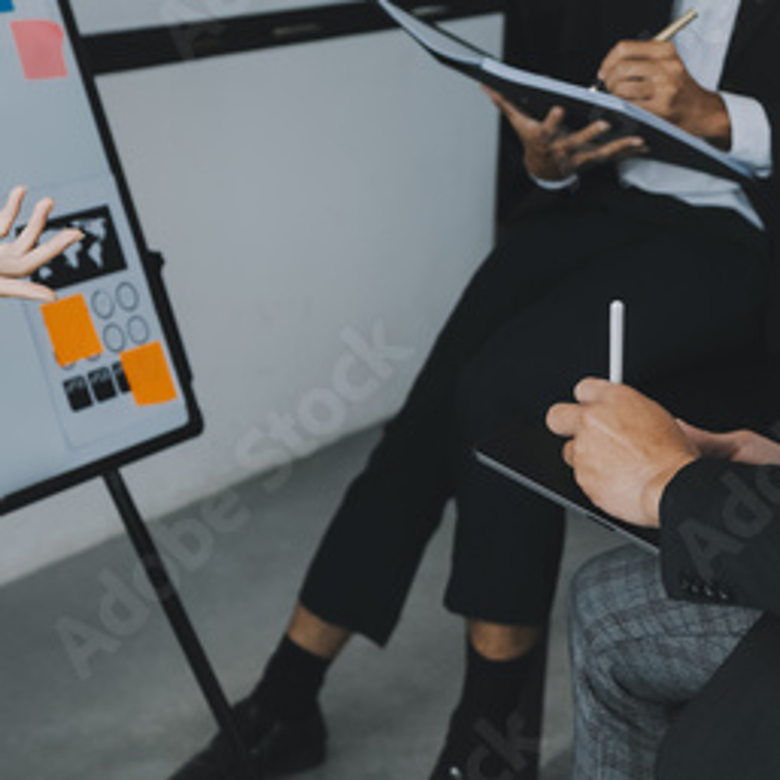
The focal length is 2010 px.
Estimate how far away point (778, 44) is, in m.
2.443
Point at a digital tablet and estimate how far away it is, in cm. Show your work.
Pixel: (553, 474)
Opposite edges: (493, 438), (657, 547)
Size in the image = sqrt((657 - 493)^2 + (547 - 438)^2) = 197 px
Actual size ≈ 18.9 cm
Depth = focal length * actual size / size in the image = 2010 * 18.9 / 197 = 192.8 cm
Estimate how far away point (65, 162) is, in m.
2.360
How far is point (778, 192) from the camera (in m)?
2.438
